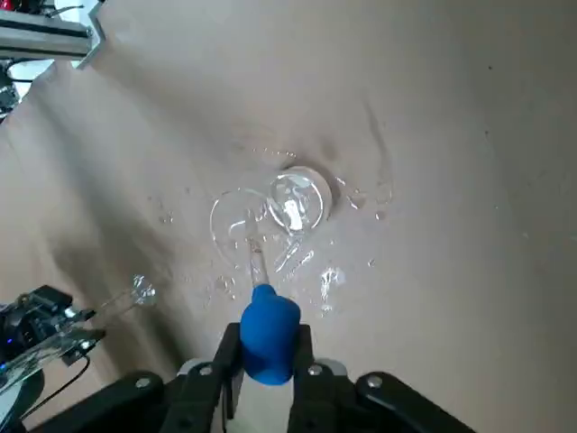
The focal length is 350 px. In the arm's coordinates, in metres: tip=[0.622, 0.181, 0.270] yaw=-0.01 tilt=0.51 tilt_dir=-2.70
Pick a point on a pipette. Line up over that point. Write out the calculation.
Pipette: pixel (270, 335)
Spot straight below the gripper: (392, 195)
Gap right in the image ≈ 0.009 m (measured parallel to the ground, though from here the point appears left of the landing spot)
Gap up in the image ≈ 0.016 m (measured parallel to the ground, though from here the point appears below the landing spot)
Image right, in the arm's axes = (cos(yaw), sin(yaw)) = (cos(-0.01), sin(-0.01)) = (1.000, -0.010)
Image up, in the arm's axes = (-sin(yaw), cos(yaw)) = (0.010, 1.000)
Move = gap right × image right + gap up × image up = 0.009 × (1.000, -0.010) + 0.016 × (0.010, 1.000) = (0.009, 0.016) m
New position = tip + move = (0.622, 0.181) + (0.009, 0.016) = (0.631, 0.197) m
Length of the move = √(0.009² + 0.016²) = 0.018 m
Lined up before moving (within 0.02 m)? 0.018 < 0.02, so yes
